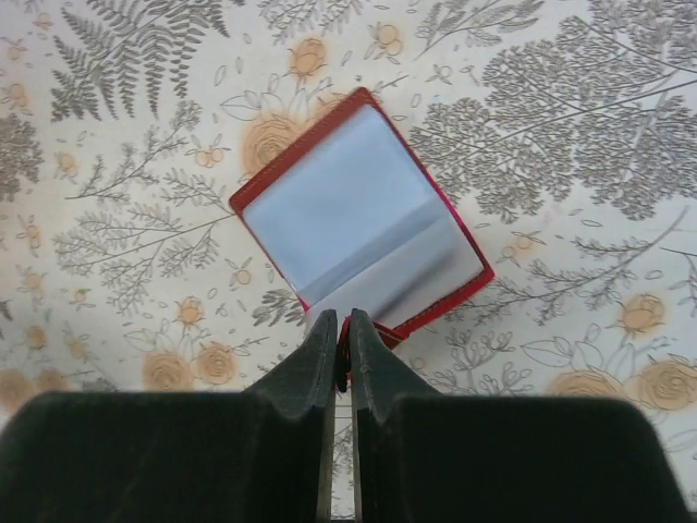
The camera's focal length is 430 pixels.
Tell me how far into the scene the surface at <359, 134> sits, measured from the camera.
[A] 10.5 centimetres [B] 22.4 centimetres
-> [B] 22.4 centimetres
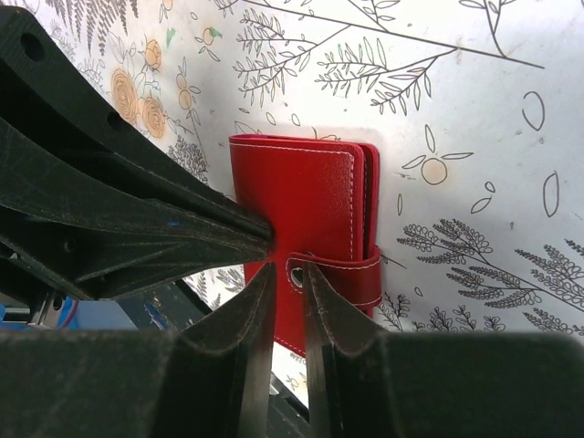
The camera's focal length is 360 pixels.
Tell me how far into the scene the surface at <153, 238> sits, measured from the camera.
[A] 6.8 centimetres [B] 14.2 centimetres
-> [B] 14.2 centimetres
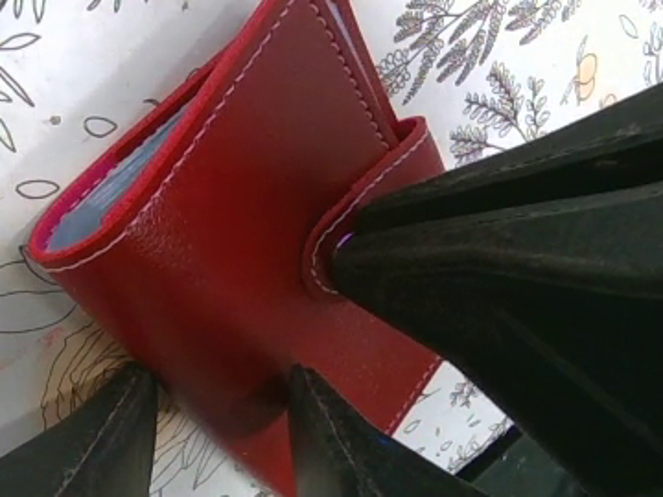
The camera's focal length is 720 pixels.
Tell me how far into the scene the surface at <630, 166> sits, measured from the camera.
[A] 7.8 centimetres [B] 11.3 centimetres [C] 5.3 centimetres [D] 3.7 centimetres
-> [B] 11.3 centimetres
